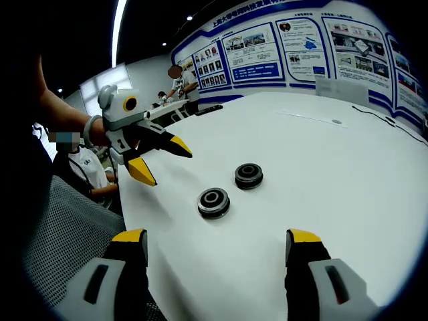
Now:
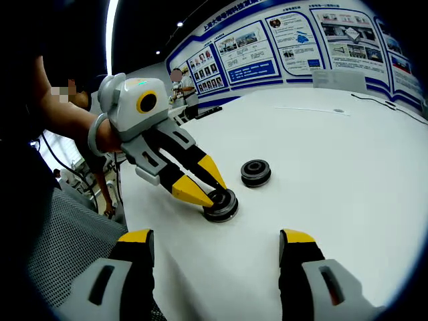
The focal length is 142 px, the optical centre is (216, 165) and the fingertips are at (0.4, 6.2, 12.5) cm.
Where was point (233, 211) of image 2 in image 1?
[225, 209]
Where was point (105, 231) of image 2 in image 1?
[103, 220]
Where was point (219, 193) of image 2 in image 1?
[213, 192]
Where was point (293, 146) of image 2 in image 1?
[287, 153]
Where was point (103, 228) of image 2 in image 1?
[101, 217]
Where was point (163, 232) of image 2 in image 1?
[156, 227]
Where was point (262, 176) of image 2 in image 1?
[255, 180]
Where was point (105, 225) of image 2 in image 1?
[103, 214]
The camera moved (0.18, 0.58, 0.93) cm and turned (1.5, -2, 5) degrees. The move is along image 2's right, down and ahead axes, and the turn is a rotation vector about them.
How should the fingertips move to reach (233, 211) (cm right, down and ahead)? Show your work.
Same point in image 1: (225, 209)
Lens distortion: small
With the camera's turn undone = (225, 209) rotated by (-1.5, 2, -5) degrees = (234, 212)
Shift in x = 234 - 233 = 1 px, too small to triangulate
Depth by eye ~ 15.3 cm
Right of the camera ~ 1.9 cm
Down from the camera ~ 5.2 cm
Offset = (right, down, depth) - fingertips = (1.9, 5.2, 15.3) - (0.4, 6.2, 12.5) = (1.5, -1.0, 2.8) cm
Between the fingers? no
